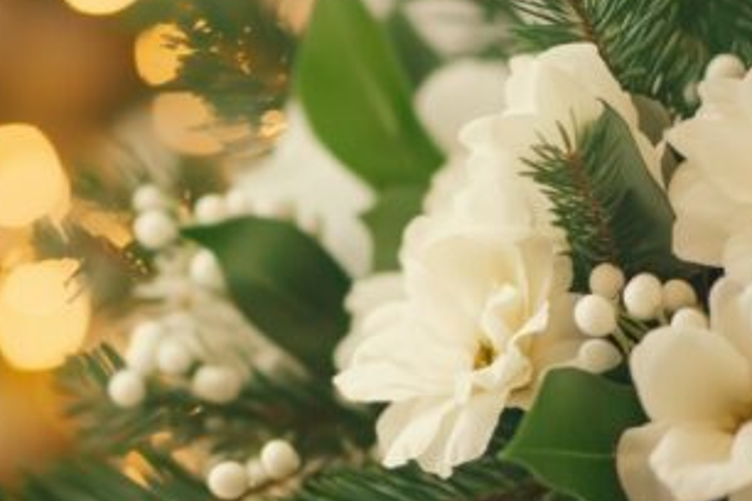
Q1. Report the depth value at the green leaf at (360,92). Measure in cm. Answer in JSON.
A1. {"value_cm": 65.1}

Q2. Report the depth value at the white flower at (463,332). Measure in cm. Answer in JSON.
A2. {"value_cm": 54.3}

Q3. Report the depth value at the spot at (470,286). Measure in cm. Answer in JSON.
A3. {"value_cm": 54.4}

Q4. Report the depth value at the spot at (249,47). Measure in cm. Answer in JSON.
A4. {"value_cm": 67.0}

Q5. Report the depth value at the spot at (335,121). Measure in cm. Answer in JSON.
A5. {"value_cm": 65.0}

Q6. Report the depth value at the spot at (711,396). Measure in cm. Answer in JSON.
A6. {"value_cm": 51.4}

